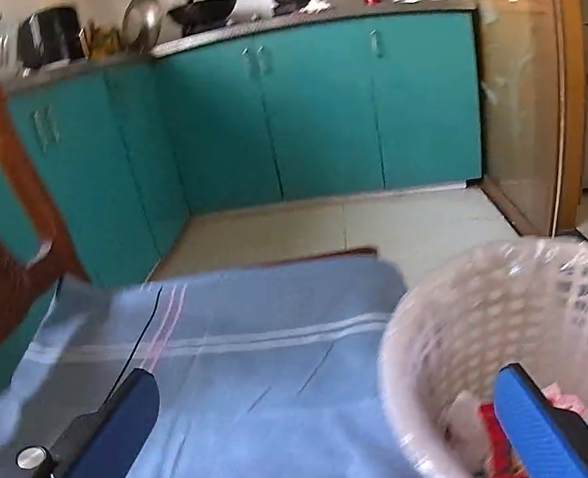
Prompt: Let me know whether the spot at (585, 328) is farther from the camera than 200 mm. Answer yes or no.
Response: Yes

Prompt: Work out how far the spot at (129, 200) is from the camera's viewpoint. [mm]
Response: 1249 mm

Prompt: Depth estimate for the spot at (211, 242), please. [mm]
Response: 1558 mm

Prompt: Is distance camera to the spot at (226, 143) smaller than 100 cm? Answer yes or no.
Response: No

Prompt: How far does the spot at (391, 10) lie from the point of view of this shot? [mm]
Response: 1277 mm

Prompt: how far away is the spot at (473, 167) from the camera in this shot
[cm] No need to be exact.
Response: 153 cm

